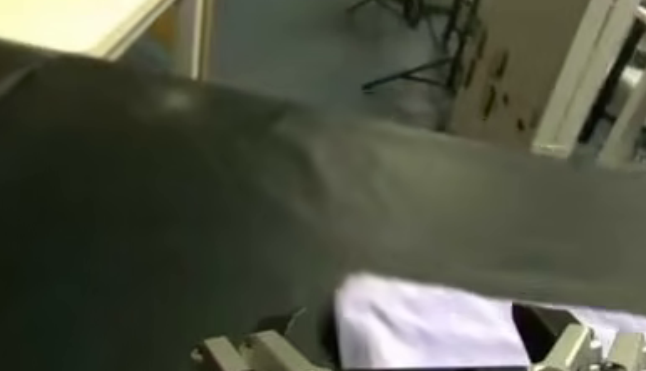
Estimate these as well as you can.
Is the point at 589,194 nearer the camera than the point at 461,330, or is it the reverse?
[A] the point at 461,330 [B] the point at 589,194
A

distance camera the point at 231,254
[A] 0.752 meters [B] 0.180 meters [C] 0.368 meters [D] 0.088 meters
C

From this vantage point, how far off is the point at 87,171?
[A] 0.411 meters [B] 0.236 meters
A

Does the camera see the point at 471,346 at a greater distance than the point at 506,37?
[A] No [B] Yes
A

